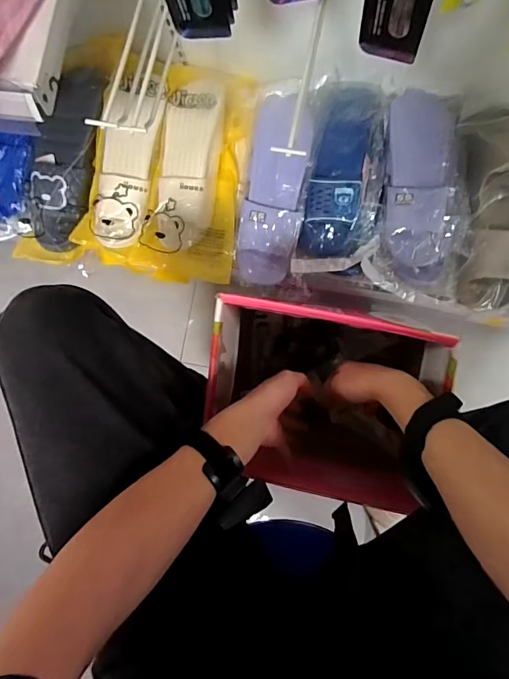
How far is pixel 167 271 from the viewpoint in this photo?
845 mm

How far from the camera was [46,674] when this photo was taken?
0.928 feet

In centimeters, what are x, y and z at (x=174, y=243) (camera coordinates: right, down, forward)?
(-15.1, -18.1, 80.6)

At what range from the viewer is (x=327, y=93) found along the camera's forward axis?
759mm

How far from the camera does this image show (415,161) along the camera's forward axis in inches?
30.21

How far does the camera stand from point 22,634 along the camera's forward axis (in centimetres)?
28.8

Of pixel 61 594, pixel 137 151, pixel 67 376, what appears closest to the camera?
pixel 61 594

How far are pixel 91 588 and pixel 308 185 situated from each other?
2.250ft

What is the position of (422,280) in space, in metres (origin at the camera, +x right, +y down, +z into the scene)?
(0.323, -0.114, 0.814)

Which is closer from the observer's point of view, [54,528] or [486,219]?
[54,528]

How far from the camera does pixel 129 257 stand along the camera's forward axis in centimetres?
83.4

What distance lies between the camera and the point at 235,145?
0.834 meters

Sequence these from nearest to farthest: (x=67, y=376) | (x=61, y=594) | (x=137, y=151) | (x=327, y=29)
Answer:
(x=61, y=594)
(x=67, y=376)
(x=327, y=29)
(x=137, y=151)

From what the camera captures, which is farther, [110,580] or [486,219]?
[486,219]

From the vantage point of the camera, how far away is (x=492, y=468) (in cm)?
35.6

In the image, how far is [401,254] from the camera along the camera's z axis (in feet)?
2.592

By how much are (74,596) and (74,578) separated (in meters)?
0.012

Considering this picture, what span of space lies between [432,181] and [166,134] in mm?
499

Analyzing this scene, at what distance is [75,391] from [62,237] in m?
0.542

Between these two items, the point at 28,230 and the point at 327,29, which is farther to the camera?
the point at 28,230

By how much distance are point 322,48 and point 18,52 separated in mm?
509

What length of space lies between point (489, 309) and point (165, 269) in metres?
0.617

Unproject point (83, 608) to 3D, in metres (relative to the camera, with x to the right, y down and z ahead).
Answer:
(-0.125, 0.196, 0.313)
